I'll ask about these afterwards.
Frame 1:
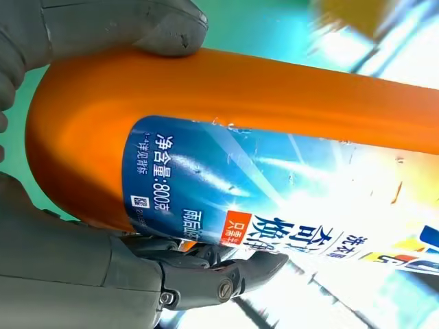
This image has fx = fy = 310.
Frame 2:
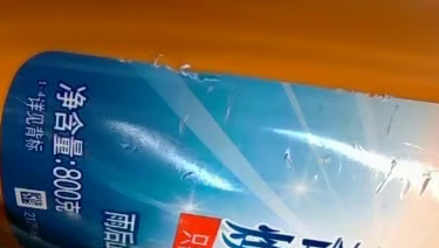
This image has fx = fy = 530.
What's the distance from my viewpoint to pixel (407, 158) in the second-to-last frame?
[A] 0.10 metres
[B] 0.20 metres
[A] 0.10 metres
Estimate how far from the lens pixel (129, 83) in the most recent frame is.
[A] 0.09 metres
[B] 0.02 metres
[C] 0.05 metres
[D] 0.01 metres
[A] 0.09 metres
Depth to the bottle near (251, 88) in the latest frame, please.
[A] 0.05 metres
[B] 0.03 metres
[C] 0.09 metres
[C] 0.09 metres
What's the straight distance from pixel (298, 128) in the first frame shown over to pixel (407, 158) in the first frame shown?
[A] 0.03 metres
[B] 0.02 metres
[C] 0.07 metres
[A] 0.03 metres
